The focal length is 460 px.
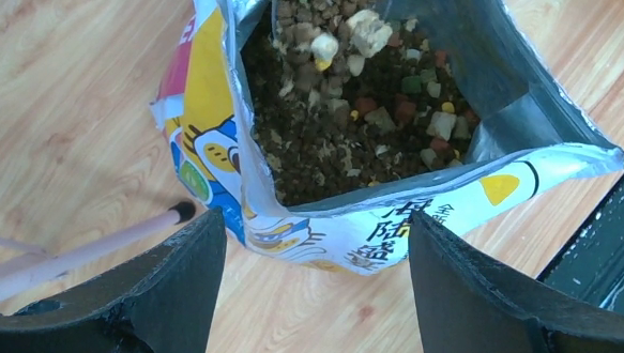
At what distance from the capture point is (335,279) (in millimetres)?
473

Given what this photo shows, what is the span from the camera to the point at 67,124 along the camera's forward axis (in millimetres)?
459

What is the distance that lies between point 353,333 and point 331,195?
201 millimetres

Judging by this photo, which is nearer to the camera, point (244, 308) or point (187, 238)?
point (187, 238)

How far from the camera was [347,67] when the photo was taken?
24.0 cm

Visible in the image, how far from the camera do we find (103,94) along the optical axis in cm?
45.7

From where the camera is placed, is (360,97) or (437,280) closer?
(437,280)

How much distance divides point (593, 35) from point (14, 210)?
609mm

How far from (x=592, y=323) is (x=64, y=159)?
490 mm

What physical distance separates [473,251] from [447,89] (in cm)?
26.0

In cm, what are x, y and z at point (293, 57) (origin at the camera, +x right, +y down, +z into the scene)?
(-0.9, -6.2, 23.9)

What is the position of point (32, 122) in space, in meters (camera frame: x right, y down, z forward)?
(-0.277, -0.054, 0.459)

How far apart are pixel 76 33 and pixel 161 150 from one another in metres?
0.141

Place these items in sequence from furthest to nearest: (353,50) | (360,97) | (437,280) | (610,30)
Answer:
(610,30) > (360,97) > (353,50) > (437,280)

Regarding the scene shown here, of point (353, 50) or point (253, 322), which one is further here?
point (253, 322)

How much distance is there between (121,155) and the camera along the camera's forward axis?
1.516ft

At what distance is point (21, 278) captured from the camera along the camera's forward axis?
297mm

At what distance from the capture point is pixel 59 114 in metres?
0.458

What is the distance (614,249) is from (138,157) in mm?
495

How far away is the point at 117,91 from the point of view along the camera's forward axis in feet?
1.499

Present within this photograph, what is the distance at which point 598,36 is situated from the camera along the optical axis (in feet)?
1.496

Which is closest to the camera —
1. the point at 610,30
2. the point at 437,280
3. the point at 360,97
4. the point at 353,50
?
the point at 437,280

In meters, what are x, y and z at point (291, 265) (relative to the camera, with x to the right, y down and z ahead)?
(-0.020, 0.090, 0.471)
